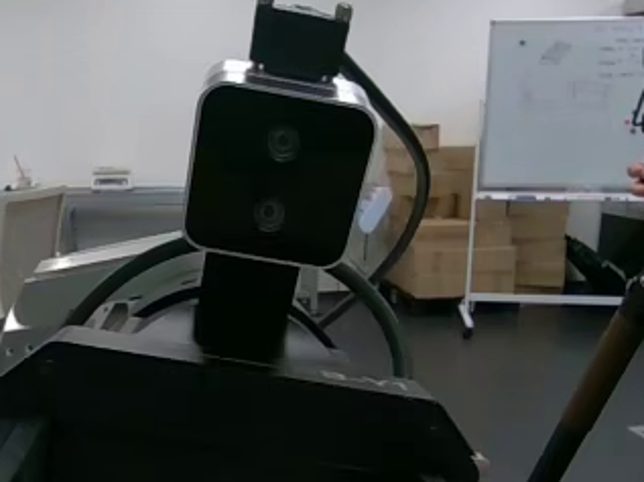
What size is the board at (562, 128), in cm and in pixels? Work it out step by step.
Real span ≈ 89.5 cm
Endpoints: (562, 19), (562, 190)
Apparent span = 190 − 19 = 171 px
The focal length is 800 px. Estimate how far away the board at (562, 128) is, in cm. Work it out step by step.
Distance from the camera = focal length × real span / apparent span = 800 × 89.5 / 171 = 418.7 cm
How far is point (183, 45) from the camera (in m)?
4.808
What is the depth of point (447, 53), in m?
5.010
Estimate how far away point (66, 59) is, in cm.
473.7
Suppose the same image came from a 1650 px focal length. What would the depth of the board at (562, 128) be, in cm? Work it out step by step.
Distance from the camera = focal length × real span / apparent span = 1650 × 89.5 / 171 = 863.6 cm
